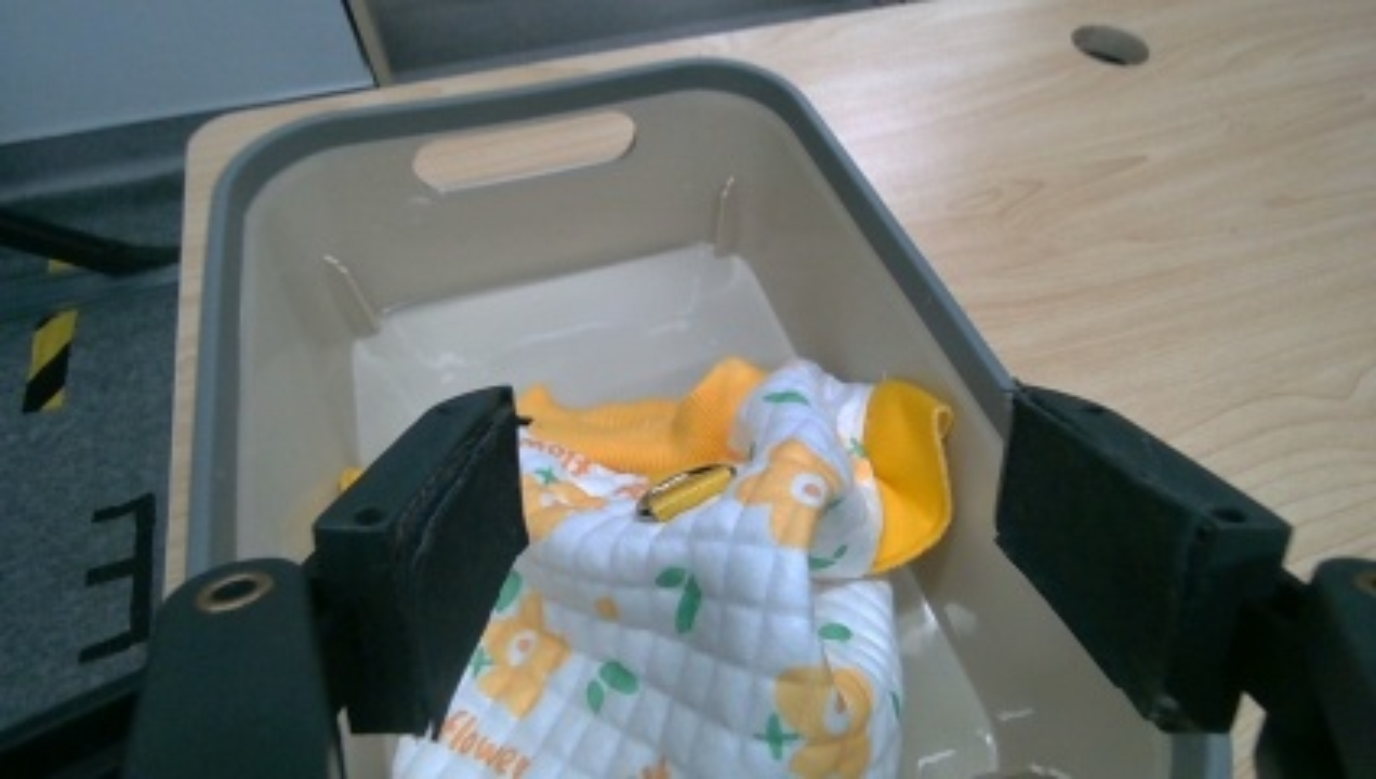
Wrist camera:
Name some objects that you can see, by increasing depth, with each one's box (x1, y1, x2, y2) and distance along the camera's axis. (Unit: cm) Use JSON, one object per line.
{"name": "white floral quilted cloth", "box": [393, 364, 902, 779], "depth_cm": 13.7}
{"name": "small gold object", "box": [636, 464, 737, 523], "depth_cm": 16.3}
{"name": "gray plastic bin", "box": [188, 62, 1230, 779], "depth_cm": 30.7}

